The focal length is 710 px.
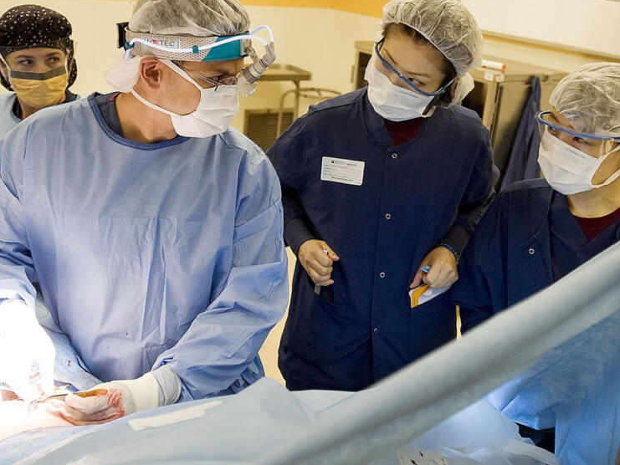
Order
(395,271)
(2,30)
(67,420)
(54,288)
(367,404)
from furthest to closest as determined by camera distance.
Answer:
(2,30) > (395,271) > (54,288) > (67,420) > (367,404)

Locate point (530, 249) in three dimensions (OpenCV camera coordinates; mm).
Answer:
(508, 39, 1646)

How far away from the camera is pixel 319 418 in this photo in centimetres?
62

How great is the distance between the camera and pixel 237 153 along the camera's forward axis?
5.04 feet

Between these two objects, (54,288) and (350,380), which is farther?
(350,380)

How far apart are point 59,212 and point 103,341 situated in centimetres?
28

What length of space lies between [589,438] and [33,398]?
981 mm

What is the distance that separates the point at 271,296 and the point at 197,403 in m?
0.64

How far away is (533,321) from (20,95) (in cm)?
203

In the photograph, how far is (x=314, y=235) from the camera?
6.34ft

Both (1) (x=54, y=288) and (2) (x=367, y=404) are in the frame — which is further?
(1) (x=54, y=288)

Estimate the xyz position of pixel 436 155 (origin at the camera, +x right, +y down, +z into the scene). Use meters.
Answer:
(0.33, -0.20, 1.88)

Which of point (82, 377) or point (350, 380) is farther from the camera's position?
point (350, 380)

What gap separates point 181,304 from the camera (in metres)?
1.48

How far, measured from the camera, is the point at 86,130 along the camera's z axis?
1.51m

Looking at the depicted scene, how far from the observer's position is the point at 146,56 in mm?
1465

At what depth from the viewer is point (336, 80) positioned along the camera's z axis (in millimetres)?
5477

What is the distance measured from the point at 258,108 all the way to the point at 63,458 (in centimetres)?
484

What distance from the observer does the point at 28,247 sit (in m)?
1.56

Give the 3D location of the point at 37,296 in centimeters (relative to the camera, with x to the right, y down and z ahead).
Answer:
(-68, 16, 178)

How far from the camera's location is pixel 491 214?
5.66 feet

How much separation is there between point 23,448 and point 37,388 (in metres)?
0.24

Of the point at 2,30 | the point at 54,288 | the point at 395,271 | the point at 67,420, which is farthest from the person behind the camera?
the point at 2,30
